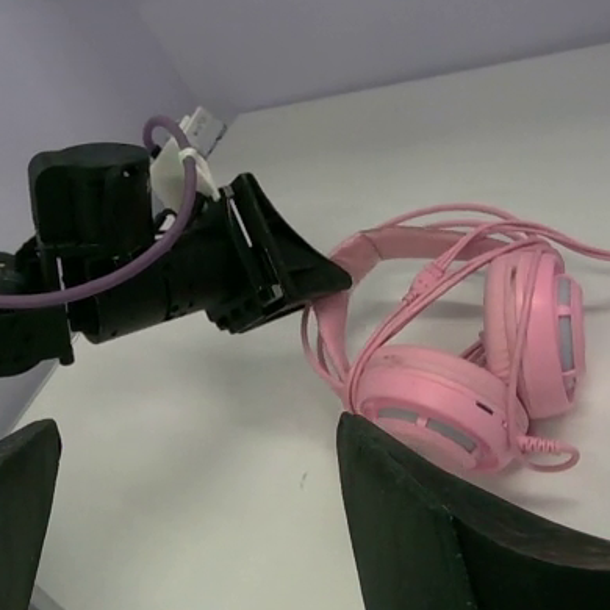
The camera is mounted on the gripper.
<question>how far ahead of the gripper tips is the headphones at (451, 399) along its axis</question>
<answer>Approx. 0.119 m.</answer>
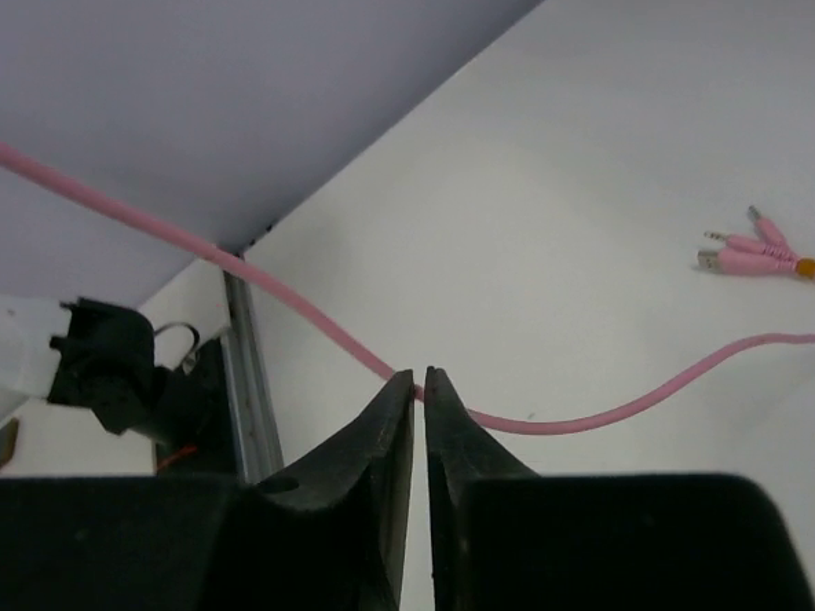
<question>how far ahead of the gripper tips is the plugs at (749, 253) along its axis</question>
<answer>Approx. 0.142 m.</answer>
